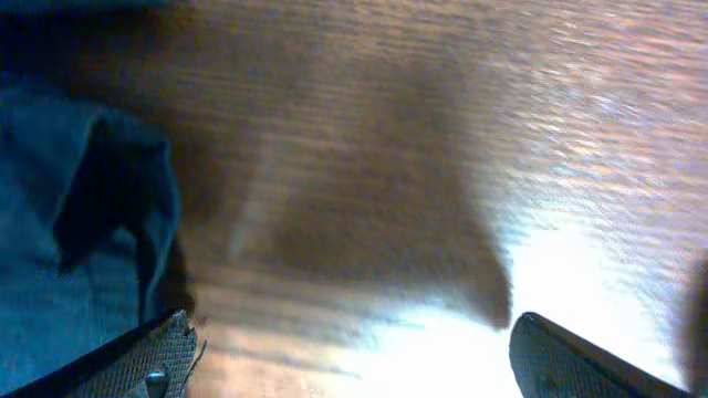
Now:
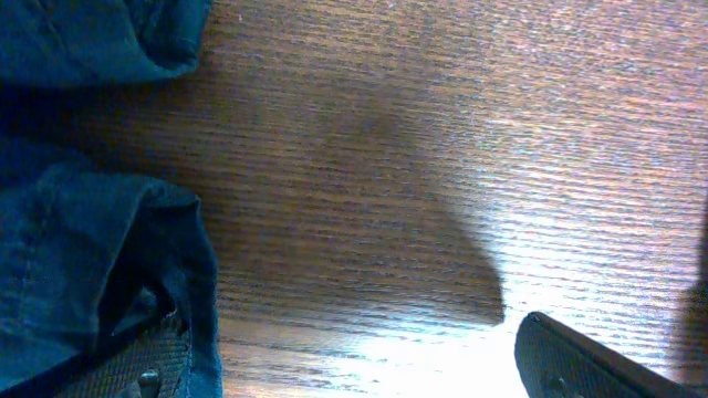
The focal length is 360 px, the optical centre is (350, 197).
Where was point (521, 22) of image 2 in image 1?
out of view
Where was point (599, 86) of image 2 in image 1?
[616, 25]
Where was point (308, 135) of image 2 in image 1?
[289, 76]
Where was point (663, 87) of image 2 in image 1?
[698, 25]
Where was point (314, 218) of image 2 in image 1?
[295, 163]
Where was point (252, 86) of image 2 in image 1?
[233, 24]
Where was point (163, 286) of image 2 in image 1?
[145, 225]
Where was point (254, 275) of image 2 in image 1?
[235, 220]
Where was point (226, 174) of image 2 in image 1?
[207, 115]
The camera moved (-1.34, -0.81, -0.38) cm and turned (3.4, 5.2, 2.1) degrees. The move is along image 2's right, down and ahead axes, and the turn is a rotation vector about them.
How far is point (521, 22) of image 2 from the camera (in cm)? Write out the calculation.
In image 1: out of view, so can't triangulate
Depth ≈ 9.3 cm
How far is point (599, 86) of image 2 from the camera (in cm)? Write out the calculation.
In image 1: (616, 25)
Lens distortion: small
Without the rotation = (616, 25) rotated by (-3.4, -5.2, -2.1) degrees = (557, 51)
Parallax in x = 557 − 599 = -42 px
Pixels from centre = 557 − 350 = 207 px
Depth = (focal length × move right − pixels from centre × move ahead) / parallax = (360 × (-1.34) − 207 × (-0.38)) / (-42) = (-482.4 − (-78.66)) / (-42) = -403.74 / (-42) = 9.6 cm
